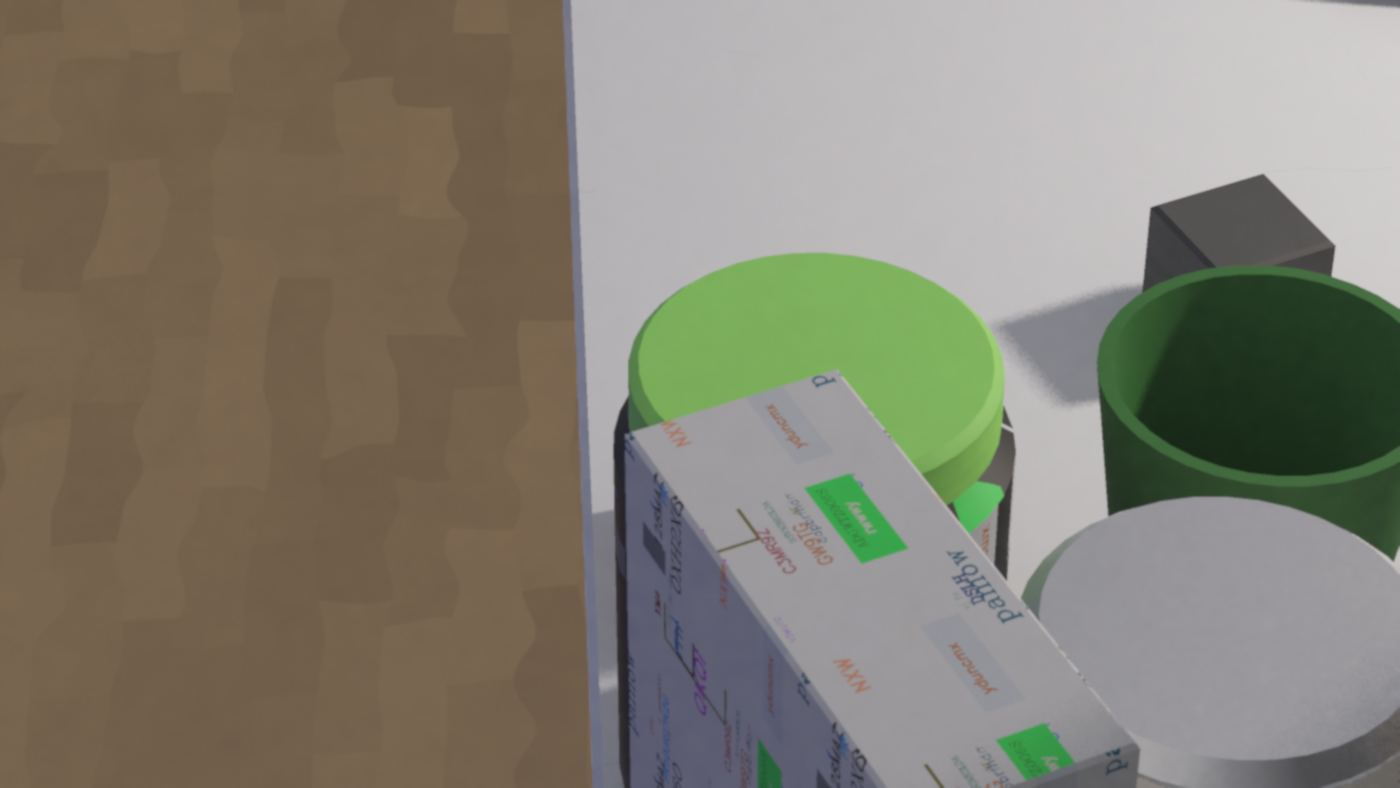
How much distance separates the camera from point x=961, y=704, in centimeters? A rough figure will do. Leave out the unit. 54
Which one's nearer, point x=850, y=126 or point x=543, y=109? point x=850, y=126
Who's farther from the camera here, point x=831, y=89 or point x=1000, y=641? point x=831, y=89
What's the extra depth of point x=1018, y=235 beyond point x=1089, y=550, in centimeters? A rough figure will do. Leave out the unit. 25
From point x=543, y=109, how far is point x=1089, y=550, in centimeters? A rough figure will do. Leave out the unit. 156
